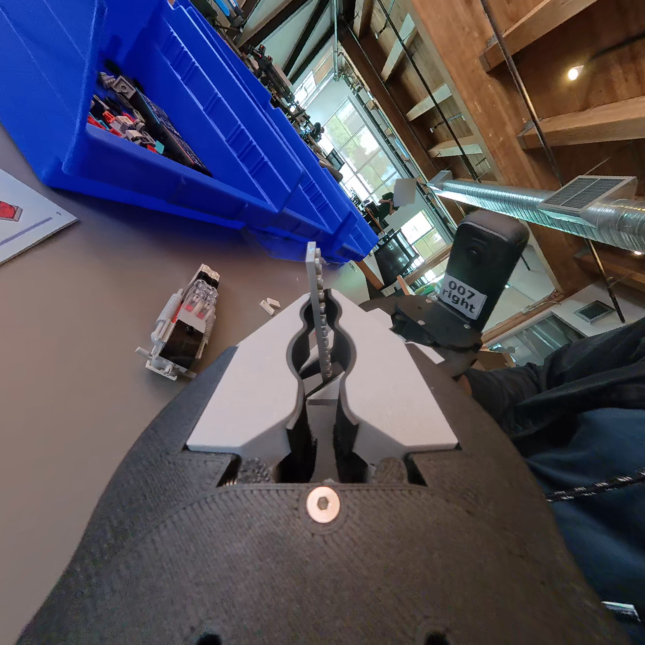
In camera coordinates, pixel x=1, y=421 has a depth of 9.4 centimetres.
From the viewpoint of this photo, pixel x=636, y=635 is 15.1 centimetres away.
The estimated distance from pixel x=636, y=635 to pixel x=643, y=145 is 466.2 centimetres.
Between pixel x=331, y=231 and pixel x=1, y=421, the distance is 47.3 centimetres.
